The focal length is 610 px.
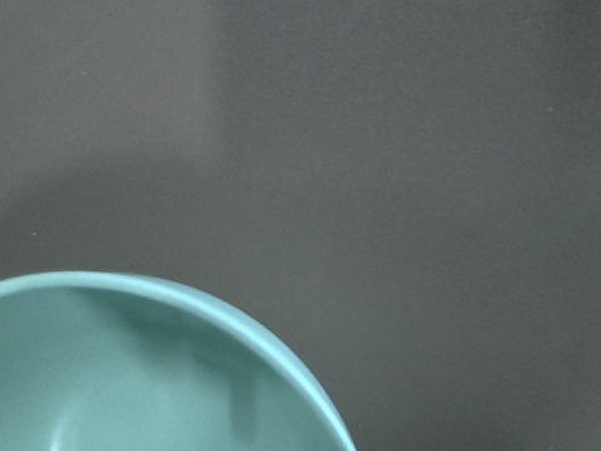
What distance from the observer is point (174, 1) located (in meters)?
0.179

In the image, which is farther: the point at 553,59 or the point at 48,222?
the point at 48,222

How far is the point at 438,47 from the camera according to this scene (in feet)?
0.568

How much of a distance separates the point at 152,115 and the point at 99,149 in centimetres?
2.0

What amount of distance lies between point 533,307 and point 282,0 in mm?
114

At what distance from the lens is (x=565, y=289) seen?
178 millimetres

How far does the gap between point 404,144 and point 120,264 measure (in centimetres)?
9.4

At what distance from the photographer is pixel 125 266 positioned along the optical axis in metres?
0.190

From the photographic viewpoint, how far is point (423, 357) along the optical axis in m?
0.184

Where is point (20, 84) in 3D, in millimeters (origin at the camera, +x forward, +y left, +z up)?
(186, 87, 44)

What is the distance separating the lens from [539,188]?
0.175 m

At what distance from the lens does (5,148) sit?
0.189m

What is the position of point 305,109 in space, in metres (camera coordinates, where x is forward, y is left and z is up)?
(0.179, -0.001, 0.034)

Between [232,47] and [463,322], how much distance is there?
10.5 centimetres

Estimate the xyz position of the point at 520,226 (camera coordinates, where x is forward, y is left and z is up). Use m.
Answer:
(0.177, -0.063, 0.000)

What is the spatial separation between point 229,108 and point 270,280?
0.173 ft

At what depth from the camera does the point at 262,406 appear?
0.607 ft

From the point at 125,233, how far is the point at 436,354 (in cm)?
10.0

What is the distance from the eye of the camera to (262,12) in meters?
0.177
